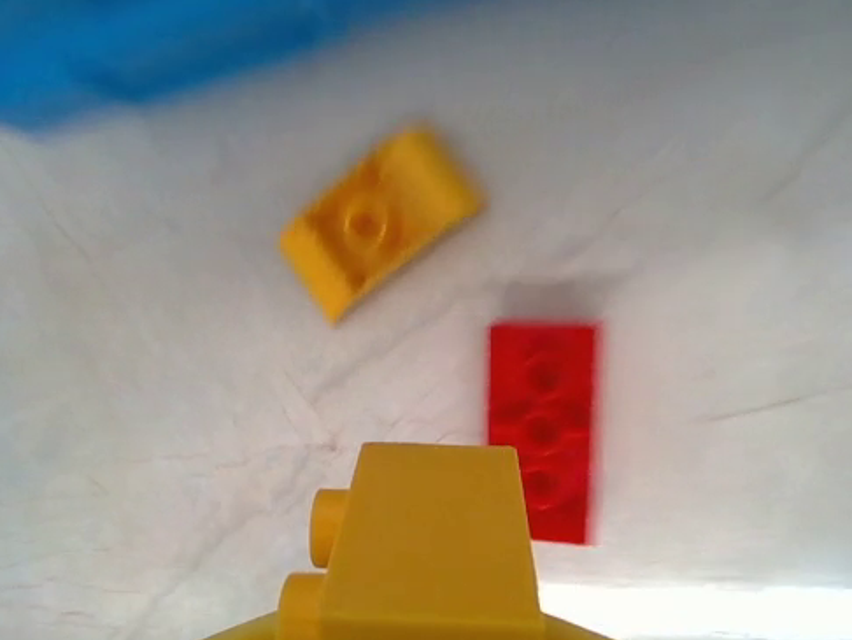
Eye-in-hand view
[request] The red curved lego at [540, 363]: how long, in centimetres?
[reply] It's 6 centimetres long.
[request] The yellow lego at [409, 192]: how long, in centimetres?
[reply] It's 6 centimetres long.
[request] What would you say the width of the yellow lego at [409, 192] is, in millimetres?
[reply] About 32 millimetres.
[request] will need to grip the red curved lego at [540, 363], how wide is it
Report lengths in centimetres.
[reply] 3 centimetres
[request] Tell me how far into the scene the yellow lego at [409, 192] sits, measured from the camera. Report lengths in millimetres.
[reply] 204 millimetres or so.
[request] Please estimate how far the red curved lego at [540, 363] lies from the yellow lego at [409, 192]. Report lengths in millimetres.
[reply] Best guess: 64 millimetres.
